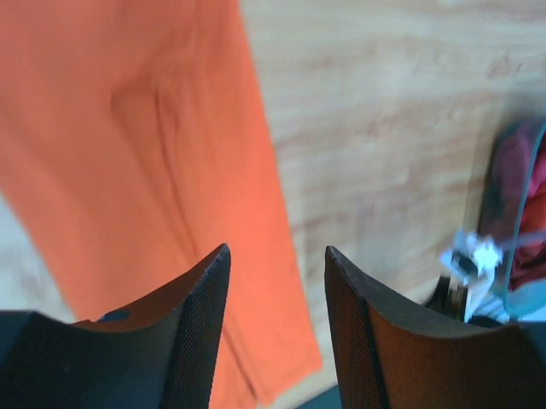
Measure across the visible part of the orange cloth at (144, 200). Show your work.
Actual span ≈ 22.1 cm
Endpoints: (26, 227), (276, 171)
Span in the image = √((276 − 26)² + (227 − 171)²) = 256 px
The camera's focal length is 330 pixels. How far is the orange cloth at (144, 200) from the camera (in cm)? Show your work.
Depth = focal length × actual span / span in the image = 330 × 22.1 / 256 = 28.5 cm
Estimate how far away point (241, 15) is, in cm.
29.1
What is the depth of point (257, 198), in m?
0.347
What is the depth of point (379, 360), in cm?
6.7
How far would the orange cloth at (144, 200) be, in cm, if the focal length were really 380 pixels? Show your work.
Depth = focal length × actual span / span in the image = 380 × 22.1 / 256 = 32.8 cm
